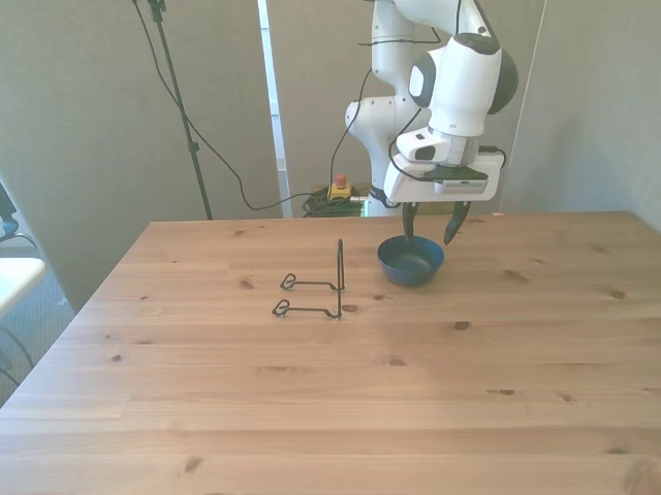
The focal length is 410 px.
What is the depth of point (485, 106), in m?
0.590
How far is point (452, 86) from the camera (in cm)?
57.7
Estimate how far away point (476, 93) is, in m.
0.572
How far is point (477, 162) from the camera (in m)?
0.668
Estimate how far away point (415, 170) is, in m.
0.650
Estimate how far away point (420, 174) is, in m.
0.664
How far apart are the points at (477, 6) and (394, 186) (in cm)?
37.3
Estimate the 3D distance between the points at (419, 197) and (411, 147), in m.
0.093
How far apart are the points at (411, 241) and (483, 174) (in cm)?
16.9
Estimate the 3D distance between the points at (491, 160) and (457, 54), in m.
0.189
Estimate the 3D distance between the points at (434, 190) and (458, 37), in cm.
22.9
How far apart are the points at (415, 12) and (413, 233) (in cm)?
41.3
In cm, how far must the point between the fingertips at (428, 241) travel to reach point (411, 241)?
4.1
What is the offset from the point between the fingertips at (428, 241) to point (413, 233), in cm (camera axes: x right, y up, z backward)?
-3.4, 1.5, 3.1
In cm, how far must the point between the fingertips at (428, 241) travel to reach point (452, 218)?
6.4
